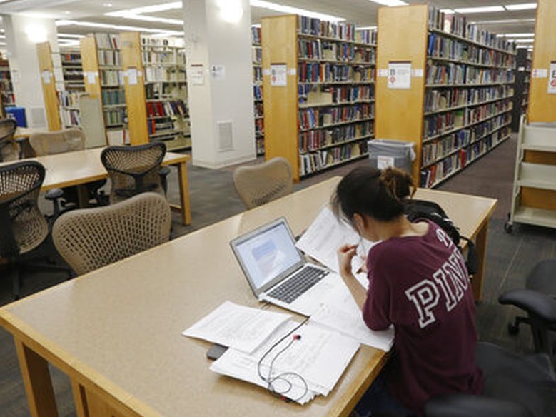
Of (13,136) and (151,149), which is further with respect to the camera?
(13,136)

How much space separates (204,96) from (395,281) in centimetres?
631

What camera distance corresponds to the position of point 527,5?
932cm

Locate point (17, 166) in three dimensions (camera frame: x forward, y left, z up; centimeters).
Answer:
(285, 161, 26)

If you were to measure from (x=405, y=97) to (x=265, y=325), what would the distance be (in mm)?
4203

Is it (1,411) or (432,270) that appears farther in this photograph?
(1,411)

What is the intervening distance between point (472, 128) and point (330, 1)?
4010mm

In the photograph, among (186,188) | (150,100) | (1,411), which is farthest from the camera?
(150,100)

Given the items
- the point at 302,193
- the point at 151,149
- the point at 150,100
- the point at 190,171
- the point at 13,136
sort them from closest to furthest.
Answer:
1. the point at 302,193
2. the point at 151,149
3. the point at 13,136
4. the point at 190,171
5. the point at 150,100

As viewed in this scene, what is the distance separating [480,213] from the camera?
7.60 feet

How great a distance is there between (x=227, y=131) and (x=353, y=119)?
2.11 metres

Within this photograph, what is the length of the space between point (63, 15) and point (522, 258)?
10255 mm

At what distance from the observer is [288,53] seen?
591 cm

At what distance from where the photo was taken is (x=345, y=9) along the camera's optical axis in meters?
10.3

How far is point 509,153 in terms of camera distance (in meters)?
8.71

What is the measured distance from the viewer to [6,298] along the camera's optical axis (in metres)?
3.14

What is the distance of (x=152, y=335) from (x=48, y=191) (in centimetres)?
243

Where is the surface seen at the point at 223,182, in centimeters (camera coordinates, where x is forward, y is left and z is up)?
(635, 75, 36)

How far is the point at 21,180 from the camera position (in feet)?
9.53

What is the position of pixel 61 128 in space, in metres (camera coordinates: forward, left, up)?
(10.06, 4.74, 1.75)

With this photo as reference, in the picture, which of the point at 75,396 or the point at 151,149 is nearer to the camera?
the point at 75,396

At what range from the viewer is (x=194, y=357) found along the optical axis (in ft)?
3.96

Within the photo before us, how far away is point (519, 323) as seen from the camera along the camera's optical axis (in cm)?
261
